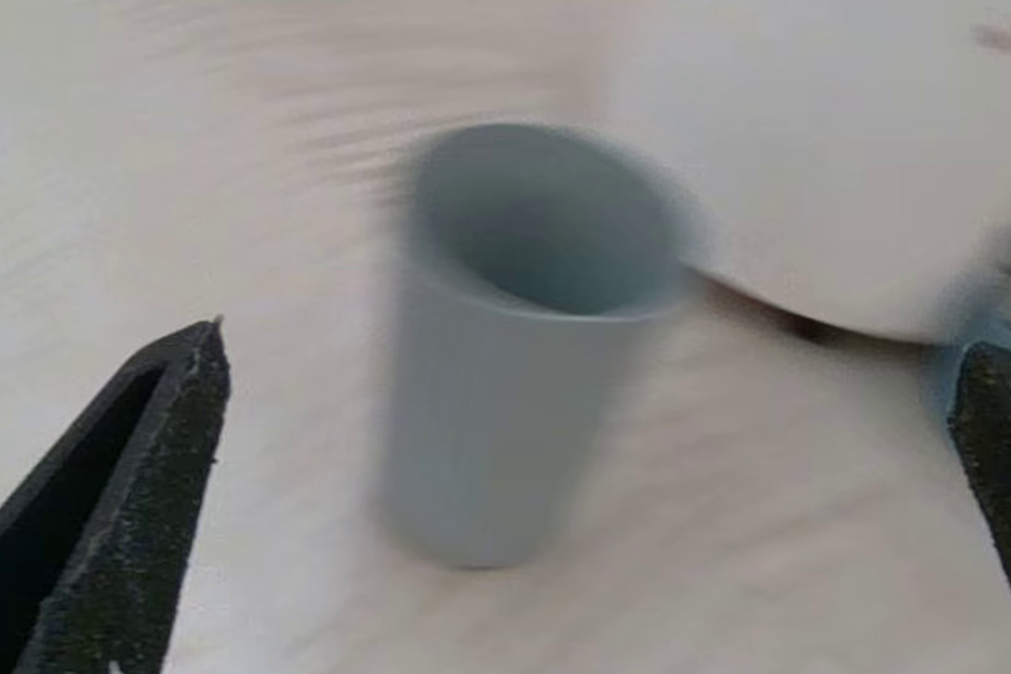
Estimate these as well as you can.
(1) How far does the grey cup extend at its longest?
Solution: 127 millimeters
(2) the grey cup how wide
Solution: 60 millimeters
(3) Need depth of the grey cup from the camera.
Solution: 317 millimeters
